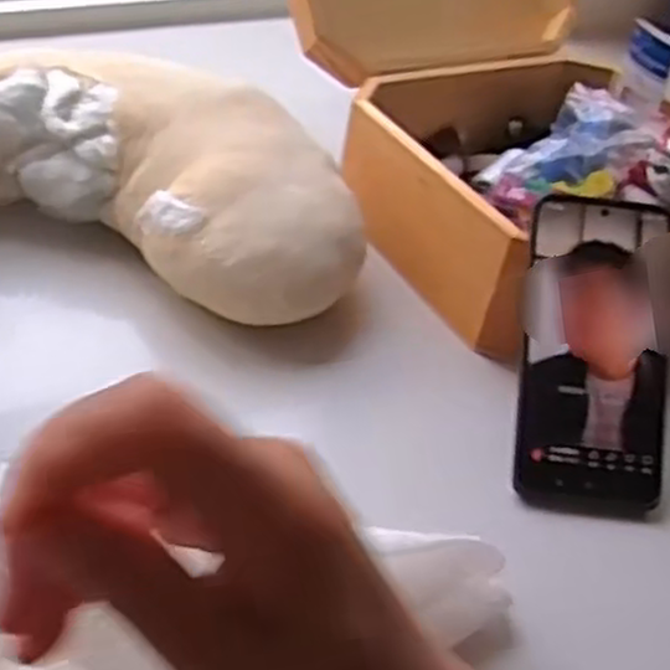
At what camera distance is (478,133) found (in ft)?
2.402

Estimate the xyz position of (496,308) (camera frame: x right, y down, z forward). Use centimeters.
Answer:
(9.2, -1.5, 55.1)

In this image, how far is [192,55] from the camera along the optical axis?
0.916 m

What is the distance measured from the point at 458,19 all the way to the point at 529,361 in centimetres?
43.0

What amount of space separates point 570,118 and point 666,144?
0.222 feet

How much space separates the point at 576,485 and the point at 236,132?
0.309 metres

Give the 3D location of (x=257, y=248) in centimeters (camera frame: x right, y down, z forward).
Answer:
(-4.7, -4.9, 52.0)

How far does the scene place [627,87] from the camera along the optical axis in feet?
2.387

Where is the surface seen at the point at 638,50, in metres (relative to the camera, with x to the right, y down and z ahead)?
(0.215, -0.205, 0.708)

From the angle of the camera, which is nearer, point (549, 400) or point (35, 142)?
point (549, 400)

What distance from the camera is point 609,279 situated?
50.3cm

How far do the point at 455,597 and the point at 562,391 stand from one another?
0.153m

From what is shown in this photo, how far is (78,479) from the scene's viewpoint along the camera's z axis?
0.175 meters

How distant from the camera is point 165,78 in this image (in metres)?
0.625

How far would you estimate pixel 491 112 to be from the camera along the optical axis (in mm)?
733

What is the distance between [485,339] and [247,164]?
0.181 metres

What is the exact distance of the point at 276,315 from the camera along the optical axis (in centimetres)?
52.3

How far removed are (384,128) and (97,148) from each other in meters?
0.189

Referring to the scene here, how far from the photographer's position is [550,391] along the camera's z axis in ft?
1.593
